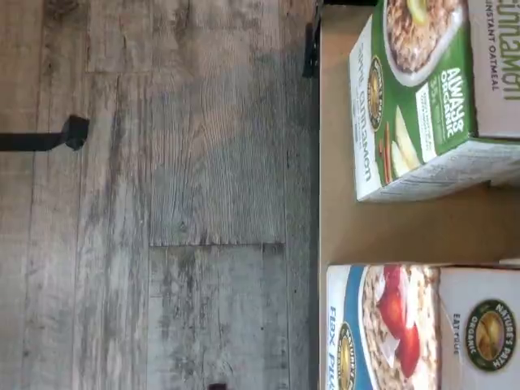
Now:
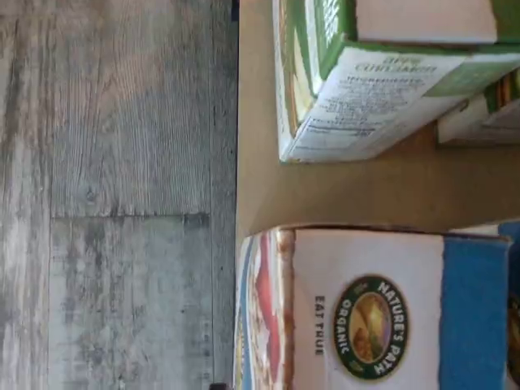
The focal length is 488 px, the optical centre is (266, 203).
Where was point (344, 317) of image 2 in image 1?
[473, 328]
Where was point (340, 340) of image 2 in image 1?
[470, 344]
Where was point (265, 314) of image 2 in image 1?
[394, 327]
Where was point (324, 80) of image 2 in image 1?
[439, 155]
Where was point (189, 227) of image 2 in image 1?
[267, 254]
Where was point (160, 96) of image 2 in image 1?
[241, 142]
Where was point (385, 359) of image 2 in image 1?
[500, 357]
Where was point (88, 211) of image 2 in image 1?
[181, 241]
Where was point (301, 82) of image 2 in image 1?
[404, 149]
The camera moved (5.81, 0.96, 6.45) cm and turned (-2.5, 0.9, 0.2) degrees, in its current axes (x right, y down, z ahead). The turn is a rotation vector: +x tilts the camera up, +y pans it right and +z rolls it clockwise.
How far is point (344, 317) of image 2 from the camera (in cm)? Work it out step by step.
In image 1: (473, 328)
Lens distortion: small
Corrected for the turn = (473, 328) rotated by (2.5, -0.9, -0.2) degrees = (462, 304)
Disparity in x = 462 - 344 = 118 px
Pixels from centre = 462 - 266 = 196 px
Depth = (focal length * move right - pixels from centre * move ahead) / disparity = (488 * 5.81 - 196 * 6.45) / 118 = (2835.28 - 1264.2) / 118 = 1571.08 / 118 = 13.3 cm
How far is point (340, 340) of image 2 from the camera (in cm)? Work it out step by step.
In image 1: (470, 344)
Lens distortion: small
Corrected for the turn = (470, 344) rotated by (2.5, -0.9, -0.2) degrees = (459, 320)
Disparity in x = 459 - 340 = 119 px
Pixels from centre = 459 - 266 = 193 px
Depth = (focal length * move right - pixels from centre * move ahead) / disparity = (488 * 5.81 - 193 * 6.45) / 119 = (2835.28 - 1244.85) / 119 = 1590.43 / 119 = 13.4 cm
